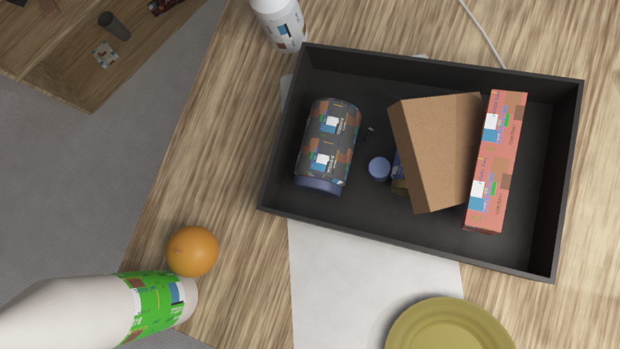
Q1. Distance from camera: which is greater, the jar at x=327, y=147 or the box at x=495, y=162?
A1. jar

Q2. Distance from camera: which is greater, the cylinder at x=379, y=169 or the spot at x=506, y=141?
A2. cylinder at x=379, y=169

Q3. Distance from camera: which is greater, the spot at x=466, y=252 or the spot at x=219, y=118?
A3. spot at x=219, y=118

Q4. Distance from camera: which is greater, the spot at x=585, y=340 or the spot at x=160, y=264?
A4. spot at x=160, y=264

